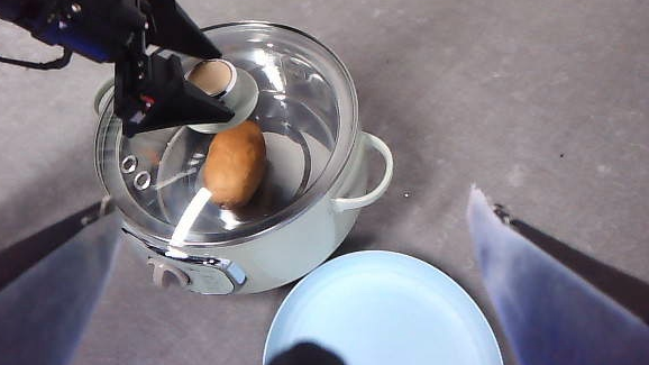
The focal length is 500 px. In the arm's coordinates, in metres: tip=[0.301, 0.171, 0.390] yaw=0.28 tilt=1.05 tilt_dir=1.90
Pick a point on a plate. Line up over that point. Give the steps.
Plate: pixel (400, 324)
Going straight down, the gripper lands: below the picture
Gap right in the picture ~ 0.065 m
Gap up in the picture ~ 0.077 m
Picture right, in the arm's axes = (cos(yaw), sin(yaw)) = (cos(0.28), sin(0.28)) = (0.961, 0.276)
Picture up, in the arm's axes = (-sin(yaw), cos(yaw)) = (-0.276, 0.961)
Move = gap right * picture right + gap up * picture up = 0.065 * (0.961, 0.276) + 0.077 * (-0.276, 0.961) = (0.041, 0.092) m
New position = tip + move = (0.301, 0.171) + (0.041, 0.092) = (0.342, 0.263) m
Distance to move = sqrt(0.041**2 + 0.092**2) = 0.101 m
Lined up to begin with (within 0.02 m)? 0.101 >= 0.02, so no
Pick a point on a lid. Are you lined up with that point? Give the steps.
Lid: pixel (305, 109)
Going straight down, the gripper lands: below the picture
Gap right in the picture ~ -0.015 m
Gap up in the picture ~ 0.274 m
Picture right, in the arm's axes = (cos(yaw), sin(yaw)) = (cos(0.28), sin(0.28)) = (0.961, 0.276)
Picture up, in the arm's axes = (-sin(yaw), cos(yaw)) = (-0.276, 0.961)
Move = gap right * picture right + gap up * picture up = -0.015 * (0.961, 0.276) + 0.274 * (-0.276, 0.961) = (-0.090, 0.259) m
New position = tip + move = (0.301, 0.171) + (-0.090, 0.259) = (0.211, 0.430) m
Distance to move = sqrt((-0.090)**2 + 0.259**2) = 0.274 m
Lined up (within 0.02 m)? 0.274 >= 0.02, so no
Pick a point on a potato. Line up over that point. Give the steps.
Potato: pixel (236, 161)
Going straight down, the gripper lands: below the picture
Gap right in the picture ~ -0.078 m
Gap up in the picture ~ 0.193 m
Picture right, in the arm's axes = (cos(yaw), sin(yaw)) = (cos(0.28), sin(0.28)) = (0.961, 0.276)
Picture up, in the arm's axes = (-sin(yaw), cos(yaw)) = (-0.276, 0.961)
Move = gap right * picture right + gap up * picture up = -0.078 * (0.961, 0.276) + 0.193 * (-0.276, 0.961) = (-0.128, 0.164) m
New position = tip + move = (0.301, 0.171) + (-0.128, 0.164) = (0.173, 0.335) m
Distance to move = sqrt((-0.128)**2 + 0.164**2) = 0.208 m
Lined up to begin with (within 0.02 m)? 0.208 >= 0.02, so no
